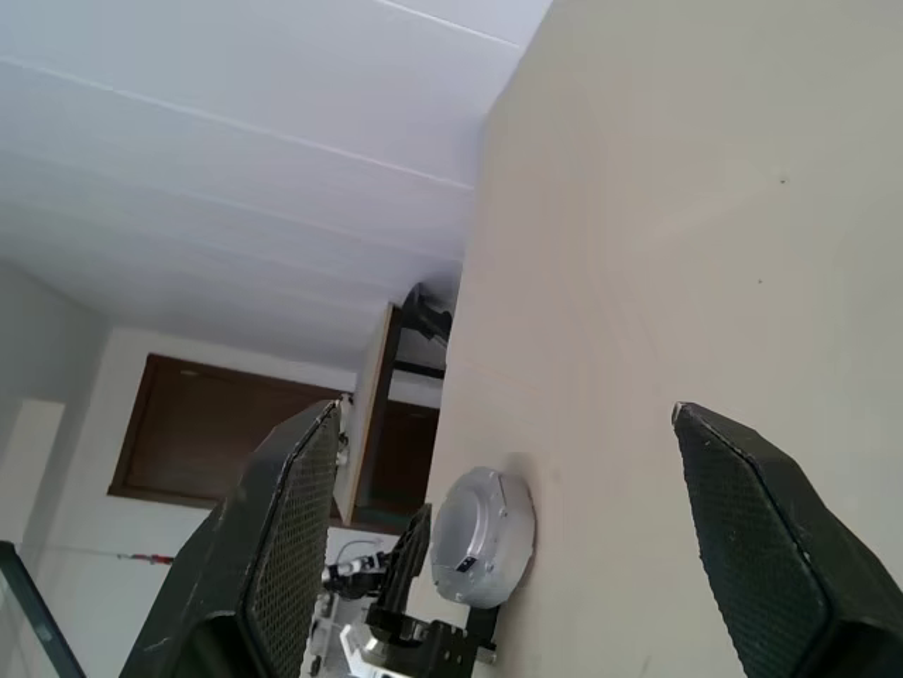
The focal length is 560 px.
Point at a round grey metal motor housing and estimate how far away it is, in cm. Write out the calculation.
Position in the image: (484, 530)
Endpoints: (463, 604), (504, 473)
Size in the image = √((504 − 463)² + (604 − 473)²) = 137 px
Real size ≈ 9.5 cm
Depth = focal length × real size / size in the image = 560 × 9.5 / 137 = 38.8 cm
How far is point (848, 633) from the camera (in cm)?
6.1
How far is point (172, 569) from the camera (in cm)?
6.8
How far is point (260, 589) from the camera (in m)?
0.067
